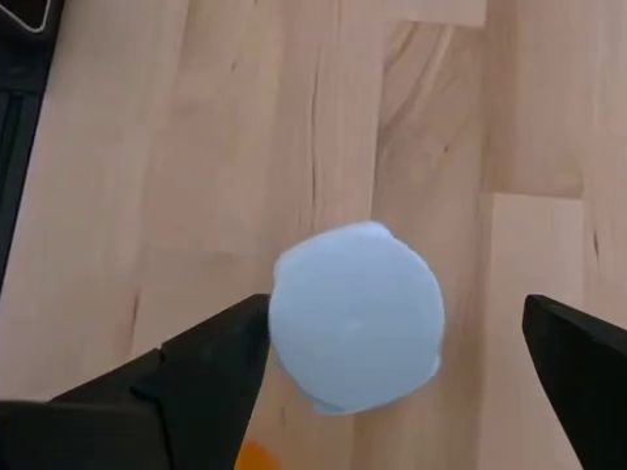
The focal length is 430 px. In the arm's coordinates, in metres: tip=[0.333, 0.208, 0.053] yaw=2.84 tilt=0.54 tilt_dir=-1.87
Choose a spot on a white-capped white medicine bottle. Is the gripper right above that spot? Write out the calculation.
White-capped white medicine bottle: at (355, 315)
Spot straight below the gripper: (404, 307)
Offset right in the picture ~ -0.012 m
Offset up in the picture ~ -0.002 m
Picture right, in the arm's axes = (cos(yaw), sin(yaw)) = (cos(2.84), sin(2.84)) = (-0.955, 0.297)
Picture up, in the arm's axes = (-sin(yaw), cos(yaw)) = (-0.297, -0.955)
Move = offset right * picture right + offset up * picture up = -0.012 * (-0.955, 0.297) + (-0.002) * (-0.297, -0.955) = (0.012, -0.002) m
New position = tip + move = (0.333, 0.208) + (0.012, -0.002) = (0.345, 0.206) m
Length of the move = sqrt(0.012**2 + (-0.002)**2) = 0.012 m
Lined up (within 0.02 m)? 0.012 < 0.02, so yes
